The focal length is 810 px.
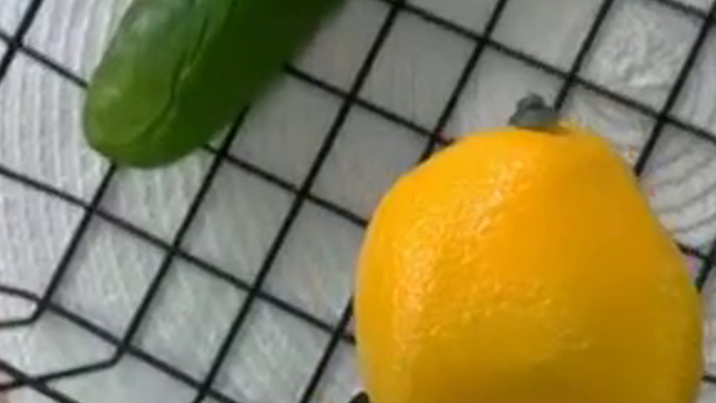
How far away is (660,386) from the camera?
0.261 ft

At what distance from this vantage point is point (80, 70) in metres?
0.242

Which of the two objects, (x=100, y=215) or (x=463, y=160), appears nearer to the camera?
(x=463, y=160)

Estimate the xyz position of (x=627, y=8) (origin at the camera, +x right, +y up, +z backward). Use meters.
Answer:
(0.072, 0.051, -0.212)

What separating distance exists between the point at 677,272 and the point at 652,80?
135 millimetres

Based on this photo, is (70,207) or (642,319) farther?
(70,207)

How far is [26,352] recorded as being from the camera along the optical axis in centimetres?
23.1

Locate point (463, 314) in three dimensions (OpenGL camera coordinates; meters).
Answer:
(0.011, -0.012, -0.081)

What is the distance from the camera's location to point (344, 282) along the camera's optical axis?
8.41 inches

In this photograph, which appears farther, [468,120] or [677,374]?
[468,120]

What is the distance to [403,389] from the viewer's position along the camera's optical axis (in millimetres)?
82

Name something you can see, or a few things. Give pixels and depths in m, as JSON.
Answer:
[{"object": "lemon", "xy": [523, 376], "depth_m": 0.079}]

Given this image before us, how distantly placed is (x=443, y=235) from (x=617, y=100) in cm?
14.1

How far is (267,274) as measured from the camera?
208 millimetres

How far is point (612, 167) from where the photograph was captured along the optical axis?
0.292ft

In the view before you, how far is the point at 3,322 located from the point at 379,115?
11.9 cm

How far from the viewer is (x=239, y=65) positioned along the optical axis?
0.200 m

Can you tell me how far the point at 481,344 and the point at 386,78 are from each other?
5.90 inches
